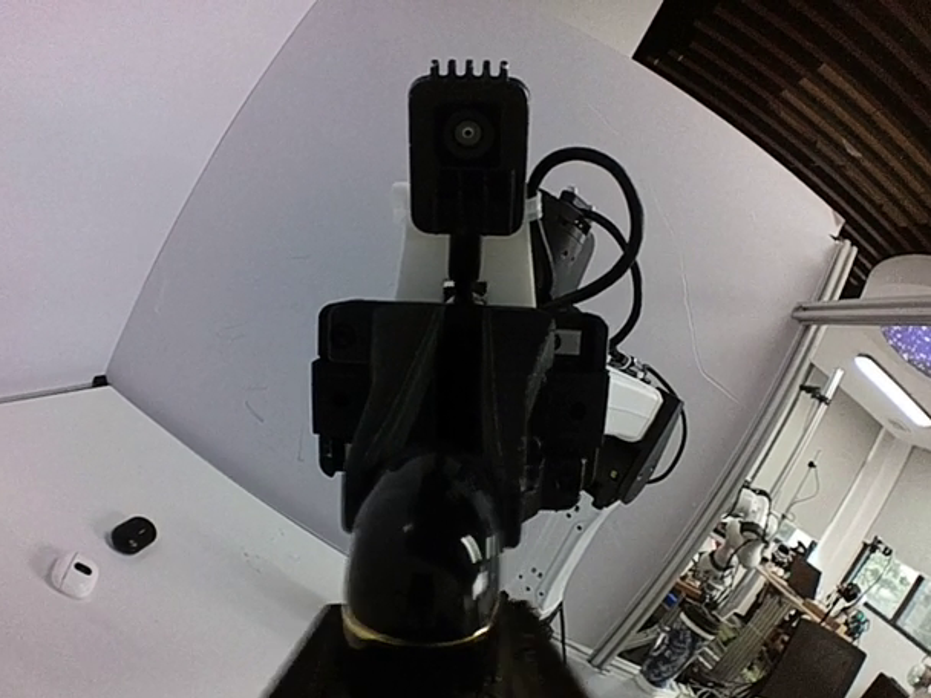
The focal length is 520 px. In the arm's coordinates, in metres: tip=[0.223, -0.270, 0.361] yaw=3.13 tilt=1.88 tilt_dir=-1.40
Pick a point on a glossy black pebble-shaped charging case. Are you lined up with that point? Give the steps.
Glossy black pebble-shaped charging case: at (418, 559)
Going straight down, the gripper lands at: (424, 628)
Gap right in the picture ≈ -0.014 m
Gap up in the picture ≈ -0.023 m (measured in the arm's xy plane; from this camera angle, the point appears above the landing spot)
Picture right, in the arm's axes = (cos(yaw), sin(yaw)) = (cos(3.13), sin(3.13)) = (-1.000, 0.012)
Picture up, in the arm's axes = (-sin(yaw), cos(yaw)) = (-0.012, -1.000)
Move = gap right × picture right + gap up × picture up = -0.014 × (-1.000, 0.012) + (-0.023) × (-0.012, -1.000) = (0.014, 0.023) m
Target = tip + move = (0.223, -0.270) + (0.014, 0.023) = (0.237, -0.247) m
Distance to move = √(0.014² + 0.023²) = 0.027 m
Lined up (within 0.02 m)? 0.027 ≥ 0.02, so no
